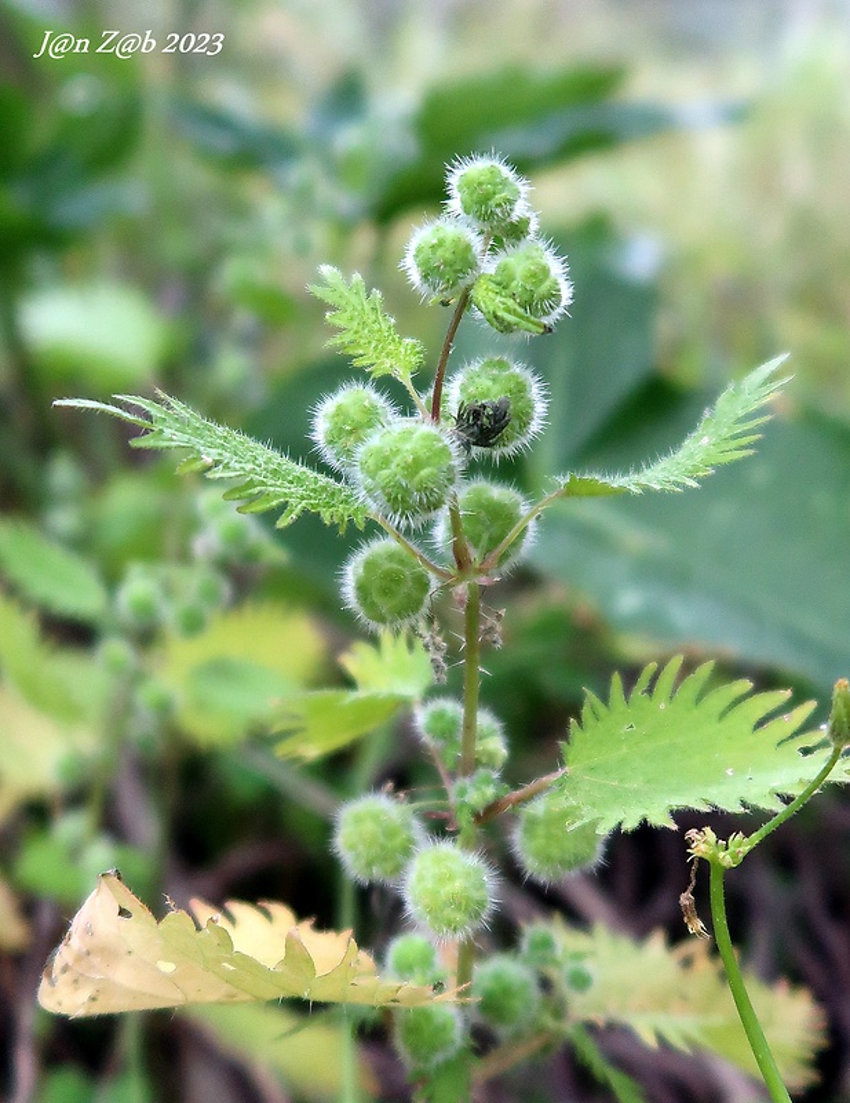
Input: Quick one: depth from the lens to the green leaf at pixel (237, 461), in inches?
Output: About 6.0 inches from the camera.
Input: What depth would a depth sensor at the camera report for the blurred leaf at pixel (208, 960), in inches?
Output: 5.9 inches.
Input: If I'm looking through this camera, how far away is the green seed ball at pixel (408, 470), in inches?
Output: The camera is 6.0 inches from the green seed ball at pixel (408, 470).
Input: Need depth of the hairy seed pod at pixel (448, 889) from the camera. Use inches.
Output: Looks like 6.3 inches.
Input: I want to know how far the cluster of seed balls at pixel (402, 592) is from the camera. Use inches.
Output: 6.3 inches.
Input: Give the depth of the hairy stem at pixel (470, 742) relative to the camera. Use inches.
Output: Looks like 6.8 inches.
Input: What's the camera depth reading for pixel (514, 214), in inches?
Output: Roughly 6.2 inches.
